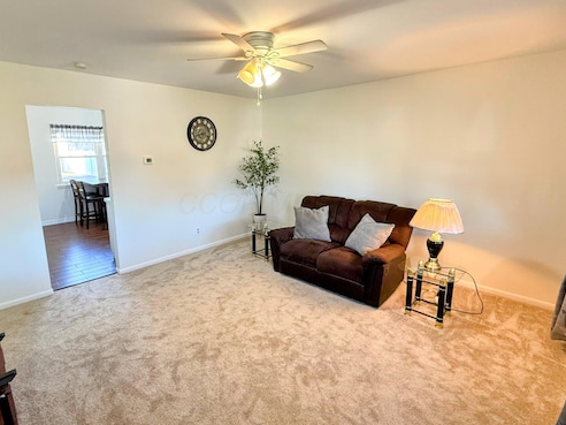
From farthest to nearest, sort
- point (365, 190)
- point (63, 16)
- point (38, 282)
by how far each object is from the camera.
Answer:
point (365, 190)
point (38, 282)
point (63, 16)

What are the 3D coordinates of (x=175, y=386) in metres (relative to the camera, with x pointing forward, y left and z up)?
(2.01, 0.75, -1.19)

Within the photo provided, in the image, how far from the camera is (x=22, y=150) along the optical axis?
2812 mm

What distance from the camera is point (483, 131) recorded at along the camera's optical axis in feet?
11.0

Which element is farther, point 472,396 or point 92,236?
point 92,236

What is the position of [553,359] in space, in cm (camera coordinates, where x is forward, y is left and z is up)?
(247, -197, -108)

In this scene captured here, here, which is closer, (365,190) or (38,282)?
(38,282)

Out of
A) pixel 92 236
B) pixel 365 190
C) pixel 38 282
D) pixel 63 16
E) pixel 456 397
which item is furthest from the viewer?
pixel 92 236

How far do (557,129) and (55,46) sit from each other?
14.9ft

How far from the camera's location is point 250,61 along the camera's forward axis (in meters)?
2.38

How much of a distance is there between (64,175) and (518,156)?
8.04 metres

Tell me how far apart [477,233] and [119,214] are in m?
4.25

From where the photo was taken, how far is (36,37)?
2.05m

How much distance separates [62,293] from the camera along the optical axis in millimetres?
3178

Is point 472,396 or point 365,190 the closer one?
point 472,396

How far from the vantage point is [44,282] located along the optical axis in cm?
311

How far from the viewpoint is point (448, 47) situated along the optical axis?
107 inches

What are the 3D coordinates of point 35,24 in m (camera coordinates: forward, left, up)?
(1.85, 1.74, 1.31)

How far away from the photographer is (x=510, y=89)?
3.16m

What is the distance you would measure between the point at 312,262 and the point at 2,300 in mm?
3350

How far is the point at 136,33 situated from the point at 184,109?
2.05 metres

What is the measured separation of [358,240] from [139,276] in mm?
2733

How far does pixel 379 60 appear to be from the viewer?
2997 millimetres
